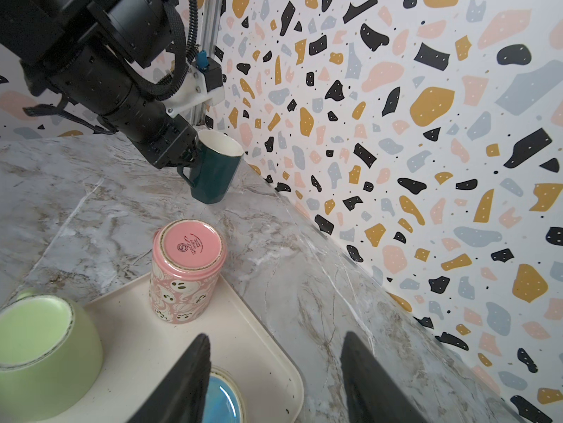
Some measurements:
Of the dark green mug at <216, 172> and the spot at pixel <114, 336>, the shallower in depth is the spot at pixel <114, 336>.
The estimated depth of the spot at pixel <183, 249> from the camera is 282 millimetres.
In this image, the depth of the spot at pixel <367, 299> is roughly 501 millimetres.
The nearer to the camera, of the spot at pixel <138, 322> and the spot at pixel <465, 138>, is the spot at pixel <138, 322>.
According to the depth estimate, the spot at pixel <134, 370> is 279 millimetres from the camera.
